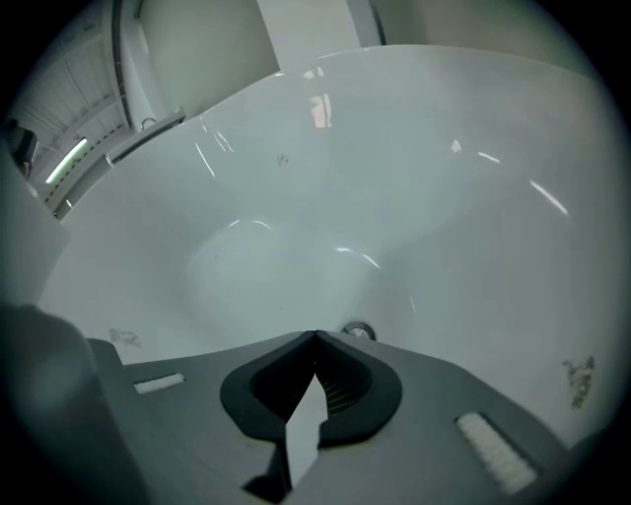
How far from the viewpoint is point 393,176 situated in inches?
9.01

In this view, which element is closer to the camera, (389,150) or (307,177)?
(389,150)

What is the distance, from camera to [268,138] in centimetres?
33.4

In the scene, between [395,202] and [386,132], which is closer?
[386,132]

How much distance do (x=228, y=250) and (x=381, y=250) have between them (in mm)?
522

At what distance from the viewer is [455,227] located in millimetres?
182

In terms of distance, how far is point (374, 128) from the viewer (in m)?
0.201

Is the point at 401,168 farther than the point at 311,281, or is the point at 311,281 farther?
the point at 311,281

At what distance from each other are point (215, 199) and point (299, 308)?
0.594m

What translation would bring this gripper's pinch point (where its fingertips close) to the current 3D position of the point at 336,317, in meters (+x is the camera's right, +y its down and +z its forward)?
(0.051, 0.088, 0.217)

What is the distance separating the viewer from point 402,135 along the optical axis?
181 mm

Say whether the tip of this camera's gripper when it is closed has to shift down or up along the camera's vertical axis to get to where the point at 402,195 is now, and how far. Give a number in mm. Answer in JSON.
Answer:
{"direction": "up", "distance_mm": 160}

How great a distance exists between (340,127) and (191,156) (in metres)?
0.698

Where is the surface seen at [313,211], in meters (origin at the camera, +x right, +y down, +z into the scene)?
(-0.012, -0.117, 0.390)

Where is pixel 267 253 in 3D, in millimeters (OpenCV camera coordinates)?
(-157, -4, 455)

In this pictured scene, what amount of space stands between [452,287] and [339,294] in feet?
0.765

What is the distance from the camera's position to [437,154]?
0.161 meters

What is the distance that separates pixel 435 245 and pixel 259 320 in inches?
17.04

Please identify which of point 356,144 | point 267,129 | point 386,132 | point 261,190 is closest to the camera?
point 386,132

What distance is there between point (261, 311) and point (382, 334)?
304 mm

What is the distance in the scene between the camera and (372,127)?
0.202m

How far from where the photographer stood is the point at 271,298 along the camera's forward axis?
0.386m

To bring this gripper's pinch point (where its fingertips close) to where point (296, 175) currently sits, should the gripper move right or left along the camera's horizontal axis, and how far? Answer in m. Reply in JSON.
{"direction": "left", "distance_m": 0.048}

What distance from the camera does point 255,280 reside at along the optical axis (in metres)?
0.423

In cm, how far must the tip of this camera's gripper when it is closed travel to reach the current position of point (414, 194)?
26.0

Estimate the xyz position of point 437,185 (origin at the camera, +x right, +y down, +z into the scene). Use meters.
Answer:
(0.188, -0.109, 0.184)

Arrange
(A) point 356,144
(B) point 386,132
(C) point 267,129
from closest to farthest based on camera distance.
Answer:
(B) point 386,132
(A) point 356,144
(C) point 267,129
